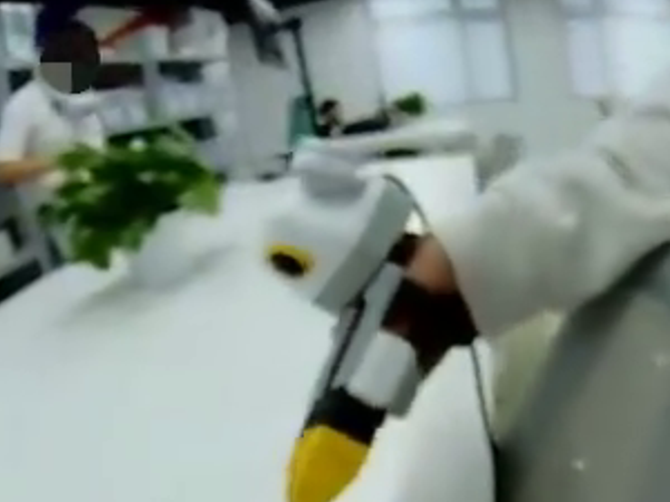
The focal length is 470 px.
Depth reading at the spot at pixel column 199, row 393?
=> Approximately 475 mm.
Depth reading at the spot at pixel column 237, row 39?
=> Approximately 5012 mm.
Depth reading at the spot at pixel column 173, row 268?
=> Approximately 877 mm.
Depth reading at the spot at pixel column 668, row 56?
=> Approximately 3950 mm.
